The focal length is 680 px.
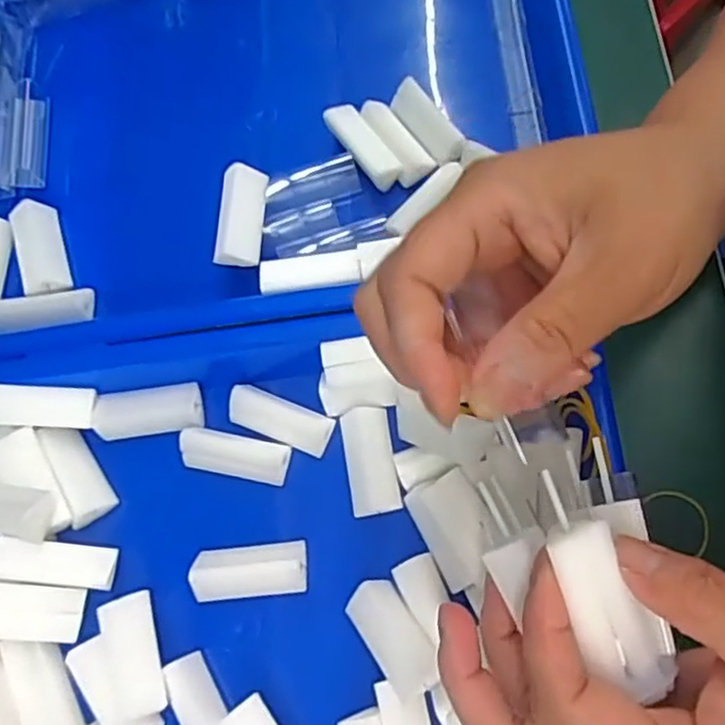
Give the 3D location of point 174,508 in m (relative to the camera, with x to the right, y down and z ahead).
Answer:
(-0.081, 0.065, 0.319)

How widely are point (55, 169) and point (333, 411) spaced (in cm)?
20.2

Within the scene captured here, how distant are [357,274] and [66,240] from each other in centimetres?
15.3

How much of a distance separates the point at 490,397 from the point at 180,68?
1.042 feet

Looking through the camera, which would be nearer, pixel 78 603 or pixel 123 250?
pixel 78 603

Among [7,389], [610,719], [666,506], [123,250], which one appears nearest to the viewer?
[610,719]

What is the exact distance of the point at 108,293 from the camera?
35.3cm

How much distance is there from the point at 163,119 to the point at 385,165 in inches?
5.69

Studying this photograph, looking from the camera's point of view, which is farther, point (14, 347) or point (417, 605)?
point (14, 347)

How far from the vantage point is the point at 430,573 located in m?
0.286

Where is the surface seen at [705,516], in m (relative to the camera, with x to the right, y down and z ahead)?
(0.147, 0.066, 0.277)

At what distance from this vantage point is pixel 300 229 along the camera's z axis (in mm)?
330

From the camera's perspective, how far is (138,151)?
39.4 cm

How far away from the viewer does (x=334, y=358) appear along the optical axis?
0.298m

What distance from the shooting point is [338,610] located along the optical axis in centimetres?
29.1

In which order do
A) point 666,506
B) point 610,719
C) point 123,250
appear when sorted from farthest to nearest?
point 123,250
point 666,506
point 610,719

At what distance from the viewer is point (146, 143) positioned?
1.298 ft

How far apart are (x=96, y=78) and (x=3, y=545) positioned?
253mm

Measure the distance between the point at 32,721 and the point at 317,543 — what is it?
0.416ft

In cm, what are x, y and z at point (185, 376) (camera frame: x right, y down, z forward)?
(-7.8, 0.6, 32.2)

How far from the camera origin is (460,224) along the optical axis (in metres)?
0.184

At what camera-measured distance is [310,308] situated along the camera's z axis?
30.9cm

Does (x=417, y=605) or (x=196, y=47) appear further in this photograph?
(x=196, y=47)
